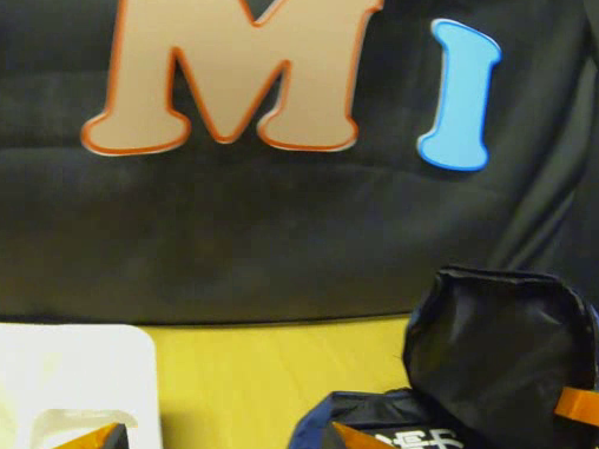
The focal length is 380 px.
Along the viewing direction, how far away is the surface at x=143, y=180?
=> 403 mm
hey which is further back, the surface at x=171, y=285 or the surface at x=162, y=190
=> The surface at x=171, y=285
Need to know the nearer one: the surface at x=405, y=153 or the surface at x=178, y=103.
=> The surface at x=178, y=103
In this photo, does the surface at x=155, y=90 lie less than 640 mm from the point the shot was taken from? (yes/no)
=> Yes
